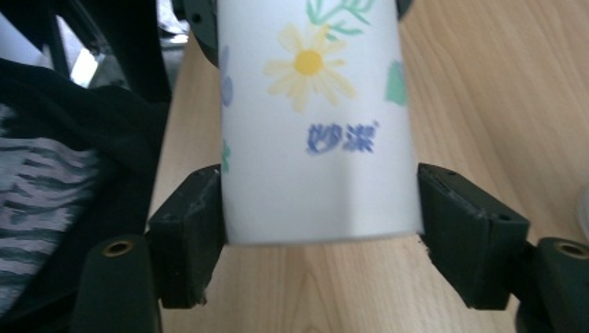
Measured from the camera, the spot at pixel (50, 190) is 24 centimetres away.
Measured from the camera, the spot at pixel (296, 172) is 6 centimetres away.
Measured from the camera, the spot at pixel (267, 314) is 16 centimetres away.
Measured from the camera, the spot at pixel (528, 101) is 22 centimetres away.
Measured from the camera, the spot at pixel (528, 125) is 21 centimetres away.
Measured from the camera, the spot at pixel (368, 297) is 16 centimetres away.
